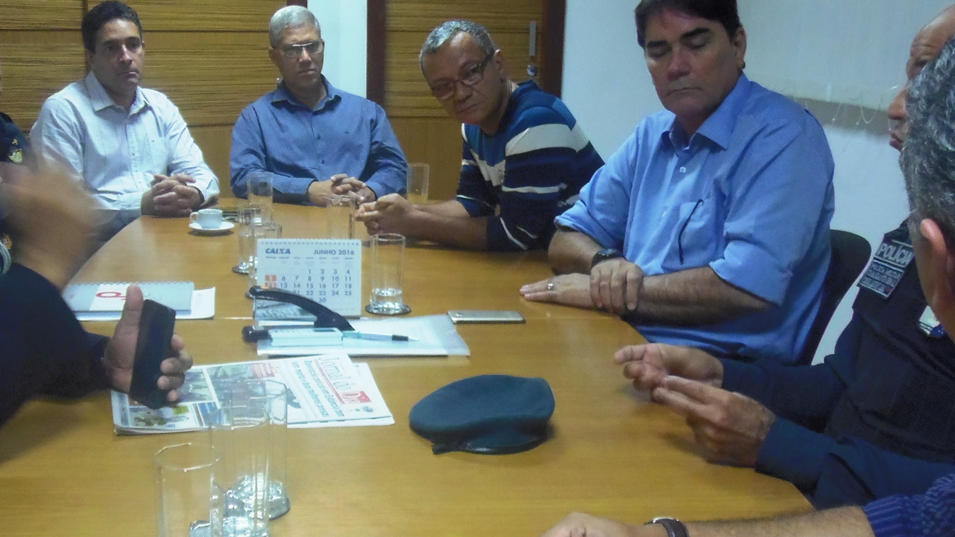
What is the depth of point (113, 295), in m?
2.033
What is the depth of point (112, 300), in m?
2.117
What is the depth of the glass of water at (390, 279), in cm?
198.5
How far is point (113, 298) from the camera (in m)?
2.117
